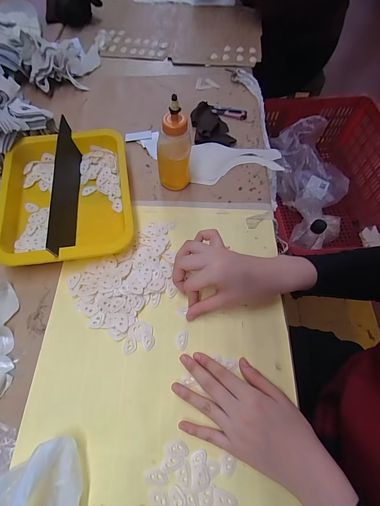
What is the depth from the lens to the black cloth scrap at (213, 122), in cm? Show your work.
Edge pixels: (194, 140), (236, 140)
Actual size across the line of sight ≈ 8.0 cm
Apparent size = 236 - 194 = 42 px
Focal length ≈ 270 px
Distance from the camera = focal length * actual size / apparent size = 270 * 8.0 / 42 = 51.4 cm
